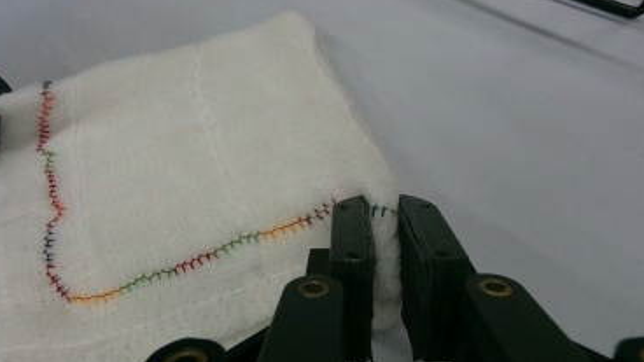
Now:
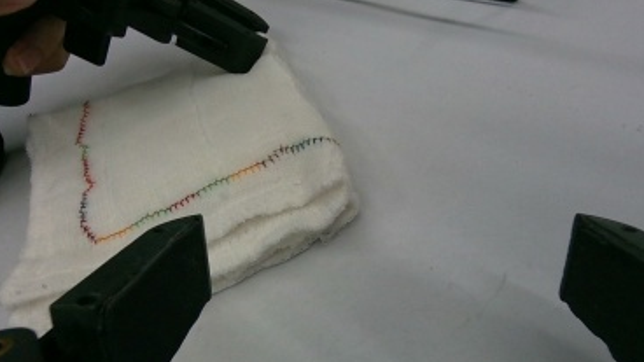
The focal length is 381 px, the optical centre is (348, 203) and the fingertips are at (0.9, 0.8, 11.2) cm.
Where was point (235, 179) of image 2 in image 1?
[268, 238]
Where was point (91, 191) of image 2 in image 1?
[60, 222]
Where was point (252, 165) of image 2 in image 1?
[293, 221]
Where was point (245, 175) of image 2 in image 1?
[283, 235]
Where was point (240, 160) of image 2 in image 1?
[275, 210]
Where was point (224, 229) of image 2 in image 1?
[258, 318]
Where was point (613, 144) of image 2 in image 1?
out of view
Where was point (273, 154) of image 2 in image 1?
[322, 210]
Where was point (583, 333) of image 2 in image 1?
out of view
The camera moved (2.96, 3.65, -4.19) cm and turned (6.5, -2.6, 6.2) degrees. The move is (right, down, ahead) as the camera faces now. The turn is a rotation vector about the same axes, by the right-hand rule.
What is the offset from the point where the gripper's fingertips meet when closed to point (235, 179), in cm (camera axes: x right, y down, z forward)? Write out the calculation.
Same point in image 1: (268, 238)
Lens distortion: small
Without the rotation = (268, 238) rotated by (-6.5, 2.6, -6.2) degrees = (291, 289)
Parallax in y = 289 - 179 = 110 px
Pixels from centre = 289 - 203 = 86 px
Depth = (focal length · move down - pixels from centre · move ahead) / parallax = (381 · 3.65 - 86 · (-4.19)) / 110 = (1390.65 - (-360.34)) / 110 = 1750.99 / 110 = 15.9 cm
Right of the camera = (x - centre x) · depth / focal length = (235 - 348) · 15.9 / 381 = -4.7 cm
Down from the camera = (y - centre y) · depth / focal length = (179 - 203) · 15.9 / 381 = -1.0 cm
From the fingertips = (right, down, depth) - fingertips = (-4.7, -1.0, 15.9) - (0.9, 0.8, 11.2) = (-5.6, -1.8, 4.7) cm
If I closed now, would that point be between the fingertips? no
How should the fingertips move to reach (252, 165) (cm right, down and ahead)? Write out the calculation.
Same point in image 1: (293, 221)
Lens distortion: small
Without the rotation = (293, 221) rotated by (-6.5, 2.6, -6.2) degrees = (315, 269)
Parallax in y = 269 - 165 = 104 px
Pixels from centre = 269 - 203 = 66 px
Depth = (focal length · move down - pixels from centre · move ahead) / parallax = (381 · 3.65 - 66 · (-4.19)) / 104 = (1390.65 - (-276.54)) / 104 = 1667.19 / 104 = 16.0 cm
Right of the camera = (x - centre x) · depth / focal length = (252 - 348) · 16.0 / 381 = -4.0 cm
Down from the camera = (y - centre y) · depth / focal length = (165 - 203) · 16.0 / 381 = -1.6 cm
From the fingertips = (right, down, depth) - fingertips = (-4.0, -1.6, 16.0) - (0.9, 0.8, 11.2) = (-4.9, -2.4, 4.8) cm
If I closed now, would that point be between the fingertips? no
